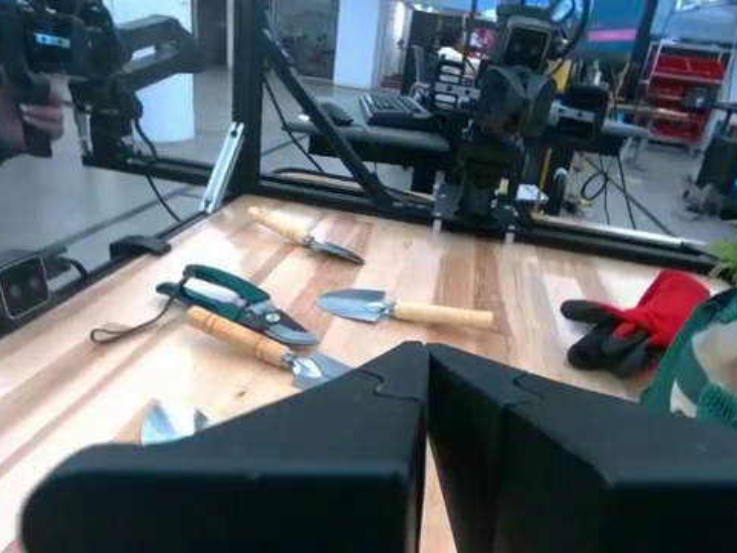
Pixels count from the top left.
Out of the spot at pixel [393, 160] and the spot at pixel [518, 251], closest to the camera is the spot at pixel [518, 251].
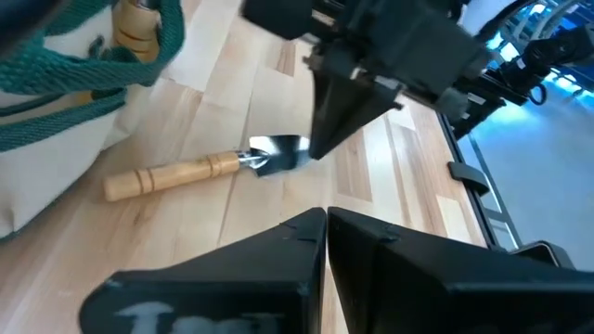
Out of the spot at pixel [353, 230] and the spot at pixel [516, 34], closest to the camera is the spot at pixel [353, 230].
